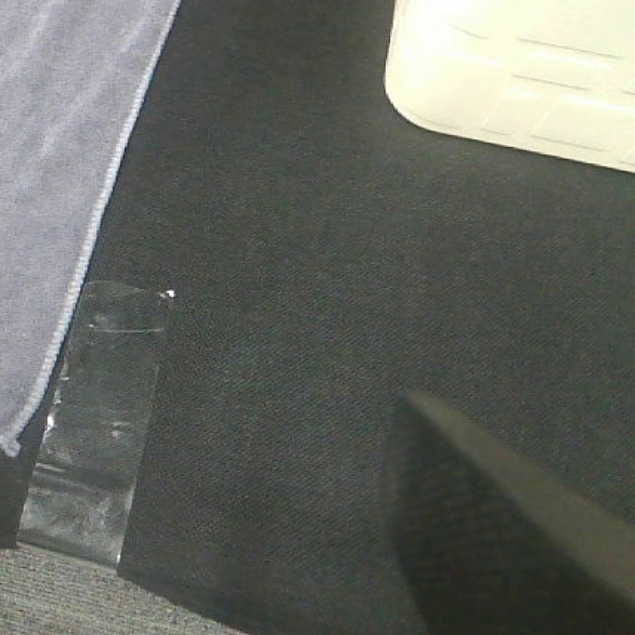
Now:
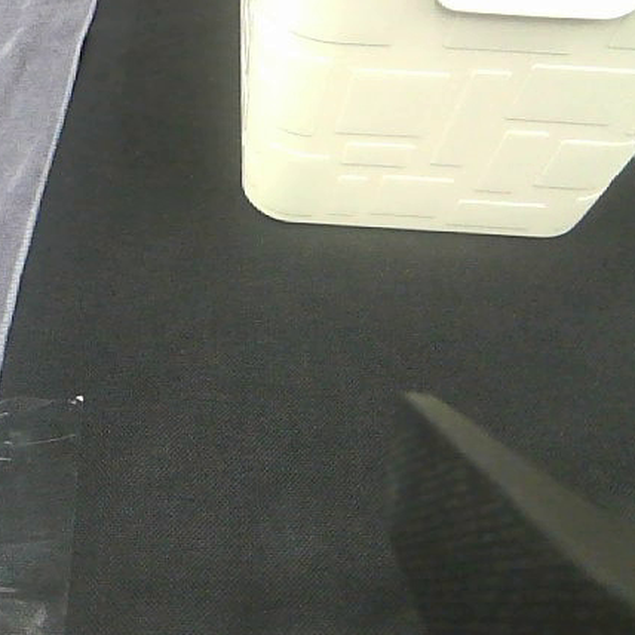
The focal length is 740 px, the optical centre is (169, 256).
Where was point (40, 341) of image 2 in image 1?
[137, 225]
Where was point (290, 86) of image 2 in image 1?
out of view
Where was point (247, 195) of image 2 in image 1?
[387, 92]
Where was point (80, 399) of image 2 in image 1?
[171, 294]
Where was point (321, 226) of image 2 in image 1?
[466, 140]
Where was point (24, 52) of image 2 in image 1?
out of view
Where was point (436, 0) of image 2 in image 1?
out of view
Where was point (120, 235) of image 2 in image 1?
[237, 118]
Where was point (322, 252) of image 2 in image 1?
[462, 172]
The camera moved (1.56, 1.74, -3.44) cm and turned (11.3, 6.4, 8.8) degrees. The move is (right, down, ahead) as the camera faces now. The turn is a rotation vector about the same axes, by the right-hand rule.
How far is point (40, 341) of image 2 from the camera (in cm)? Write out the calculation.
In image 1: (137, 225)
Lens distortion: small
With the camera's turn undone = (137, 225) rotated by (-11.3, -6.4, -8.8) degrees = (60, 384)
Parallax in y = 384 - 341 = 43 px
Pixels from centre = 384 - 256 = 128 px
Depth = (focal length * move down - pixels from centre * move ahead) / parallax = (740 * 1.74 - 128 * (-3.44)) / 43 = (1287.6 - (-440.32)) / 43 = 1727.92 / 43 = 40.2 cm
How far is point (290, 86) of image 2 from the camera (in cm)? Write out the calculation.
In image 1: out of view, so can't triangulate
Depth by eye ≈ 38.3 cm
